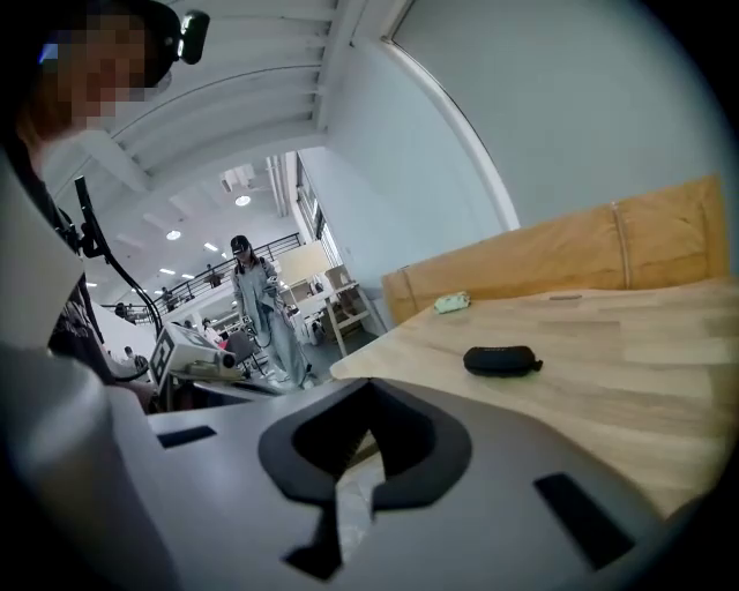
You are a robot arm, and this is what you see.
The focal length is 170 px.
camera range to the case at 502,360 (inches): 11.7
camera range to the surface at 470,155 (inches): 22.7
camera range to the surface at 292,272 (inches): 121.4
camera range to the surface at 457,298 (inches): 29.9
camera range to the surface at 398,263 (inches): 54.9
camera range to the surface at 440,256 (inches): 36.6
